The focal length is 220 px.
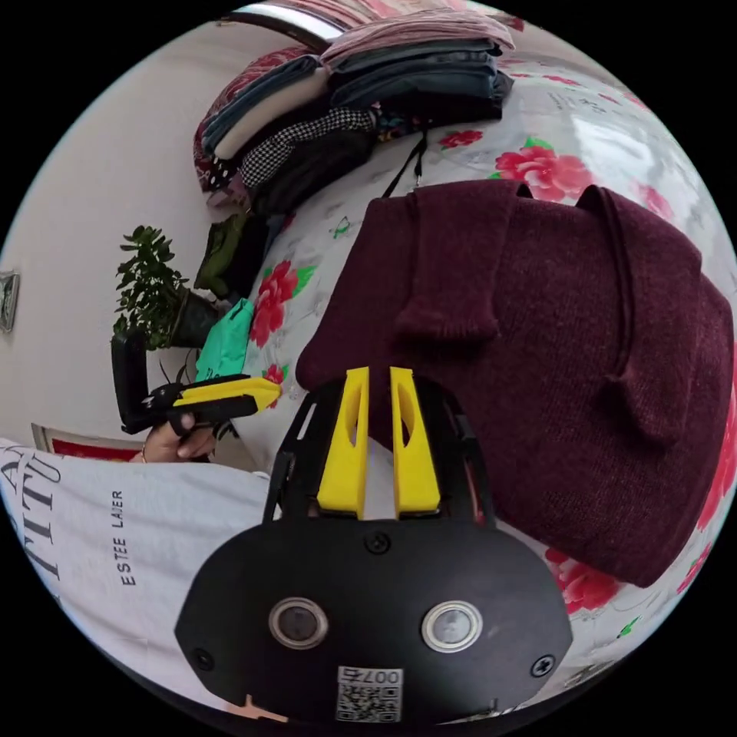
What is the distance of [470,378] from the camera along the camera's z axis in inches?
9.05

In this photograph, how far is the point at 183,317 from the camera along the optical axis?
2.478 ft

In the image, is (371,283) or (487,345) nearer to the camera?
(487,345)

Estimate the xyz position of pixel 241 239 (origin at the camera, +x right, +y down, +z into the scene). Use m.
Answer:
(-0.476, -0.511, 0.627)

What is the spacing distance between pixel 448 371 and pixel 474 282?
117mm

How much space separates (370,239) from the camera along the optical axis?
0.339m

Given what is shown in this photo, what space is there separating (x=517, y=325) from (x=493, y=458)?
14.9 centimetres

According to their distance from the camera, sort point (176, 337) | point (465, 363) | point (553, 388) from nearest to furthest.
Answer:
point (553, 388) < point (465, 363) < point (176, 337)

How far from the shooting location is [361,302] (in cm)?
33.6

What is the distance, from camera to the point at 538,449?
173 millimetres

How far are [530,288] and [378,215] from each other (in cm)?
29.4

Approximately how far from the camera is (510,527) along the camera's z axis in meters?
0.170

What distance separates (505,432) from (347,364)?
23.6cm

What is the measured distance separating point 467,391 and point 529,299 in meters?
0.131

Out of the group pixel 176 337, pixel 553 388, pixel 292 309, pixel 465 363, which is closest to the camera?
pixel 553 388

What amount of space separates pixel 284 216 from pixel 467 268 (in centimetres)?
83.8

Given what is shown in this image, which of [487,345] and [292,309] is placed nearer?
[487,345]

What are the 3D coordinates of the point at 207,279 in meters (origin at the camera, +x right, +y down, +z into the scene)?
(-0.647, -0.389, 0.671)

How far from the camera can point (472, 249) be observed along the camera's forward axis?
0.236 metres

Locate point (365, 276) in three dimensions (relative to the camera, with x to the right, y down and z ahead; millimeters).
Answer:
(-5, -164, 334)

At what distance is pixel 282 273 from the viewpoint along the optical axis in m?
0.616

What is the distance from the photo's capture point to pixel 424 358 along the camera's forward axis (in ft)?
0.868

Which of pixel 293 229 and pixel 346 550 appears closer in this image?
pixel 346 550
